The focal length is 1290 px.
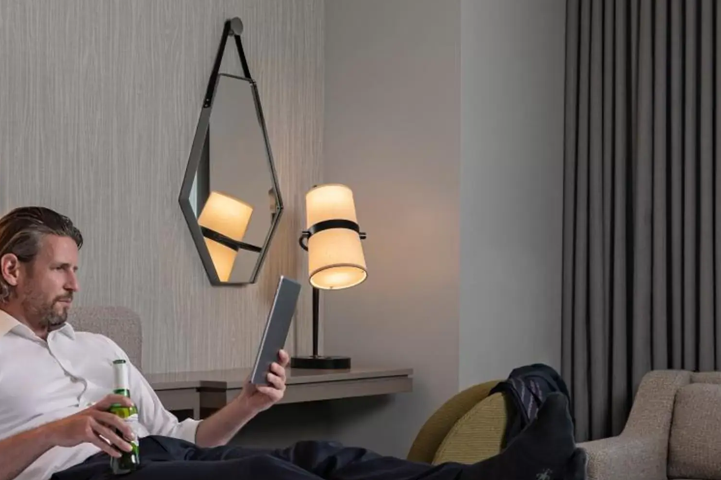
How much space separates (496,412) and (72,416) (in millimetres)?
1260

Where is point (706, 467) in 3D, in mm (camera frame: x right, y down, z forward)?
(1216, 801, 4528)

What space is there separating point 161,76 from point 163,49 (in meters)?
0.09

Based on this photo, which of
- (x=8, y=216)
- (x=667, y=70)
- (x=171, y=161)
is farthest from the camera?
(x=667, y=70)

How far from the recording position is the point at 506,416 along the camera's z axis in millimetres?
3363

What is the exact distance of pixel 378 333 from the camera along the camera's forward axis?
16.3 ft

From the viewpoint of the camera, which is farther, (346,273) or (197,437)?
(346,273)

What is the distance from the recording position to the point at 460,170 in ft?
15.7

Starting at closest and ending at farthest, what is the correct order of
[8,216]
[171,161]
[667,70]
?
[8,216] < [171,161] < [667,70]

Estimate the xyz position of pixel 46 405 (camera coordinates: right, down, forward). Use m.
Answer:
(-0.71, 0.38, 2.89)

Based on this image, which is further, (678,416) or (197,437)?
(678,416)

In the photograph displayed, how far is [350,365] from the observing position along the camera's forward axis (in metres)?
4.73

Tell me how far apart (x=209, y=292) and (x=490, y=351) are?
3.76 feet

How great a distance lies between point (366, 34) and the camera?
5.04 meters

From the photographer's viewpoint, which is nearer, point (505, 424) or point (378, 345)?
point (505, 424)

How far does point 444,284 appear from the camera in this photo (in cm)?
479

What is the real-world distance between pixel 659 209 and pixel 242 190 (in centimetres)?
171

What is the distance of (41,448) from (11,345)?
0.42 m

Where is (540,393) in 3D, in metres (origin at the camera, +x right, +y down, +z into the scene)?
(0.47, 0.40, 3.34)

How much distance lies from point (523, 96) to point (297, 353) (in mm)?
1372

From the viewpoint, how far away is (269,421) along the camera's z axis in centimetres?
468

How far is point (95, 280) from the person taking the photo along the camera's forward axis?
4016mm

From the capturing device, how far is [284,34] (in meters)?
4.91
